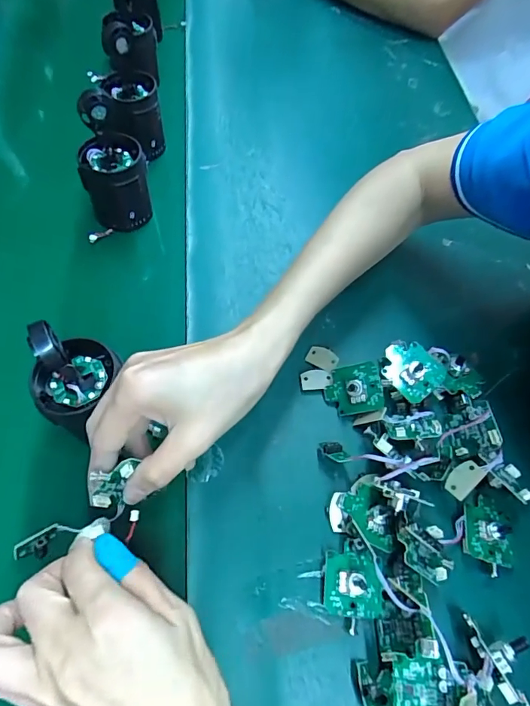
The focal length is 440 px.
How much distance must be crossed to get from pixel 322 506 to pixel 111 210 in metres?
0.313

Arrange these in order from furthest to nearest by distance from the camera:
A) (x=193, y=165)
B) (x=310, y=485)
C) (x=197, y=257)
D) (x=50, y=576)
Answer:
1. (x=193, y=165)
2. (x=197, y=257)
3. (x=310, y=485)
4. (x=50, y=576)

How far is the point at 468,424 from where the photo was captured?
0.321 m

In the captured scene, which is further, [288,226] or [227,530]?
[288,226]

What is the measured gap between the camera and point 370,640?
26.9 cm

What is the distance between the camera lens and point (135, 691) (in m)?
0.183

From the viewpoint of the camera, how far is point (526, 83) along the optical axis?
0.770 meters

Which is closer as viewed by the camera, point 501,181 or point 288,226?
point 501,181

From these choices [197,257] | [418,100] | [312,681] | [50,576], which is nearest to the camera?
[50,576]

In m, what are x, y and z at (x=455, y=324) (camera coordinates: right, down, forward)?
(0.168, -0.025, 0.394)

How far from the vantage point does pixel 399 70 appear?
0.582 metres

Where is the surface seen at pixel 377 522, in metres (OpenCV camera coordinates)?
(0.073, 0.110, 0.289)

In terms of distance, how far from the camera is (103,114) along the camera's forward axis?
355 mm

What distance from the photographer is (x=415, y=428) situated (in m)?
0.315

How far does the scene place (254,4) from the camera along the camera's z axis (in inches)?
25.50

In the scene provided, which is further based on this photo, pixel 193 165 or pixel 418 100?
pixel 418 100

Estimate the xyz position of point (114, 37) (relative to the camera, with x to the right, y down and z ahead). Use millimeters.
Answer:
(-132, -276, 389)

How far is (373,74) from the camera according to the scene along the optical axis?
57.7 centimetres

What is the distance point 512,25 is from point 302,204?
1.832 feet

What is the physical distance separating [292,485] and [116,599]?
0.145m

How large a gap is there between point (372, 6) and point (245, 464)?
660 mm

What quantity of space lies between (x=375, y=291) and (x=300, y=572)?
238 mm

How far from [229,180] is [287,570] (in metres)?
0.365
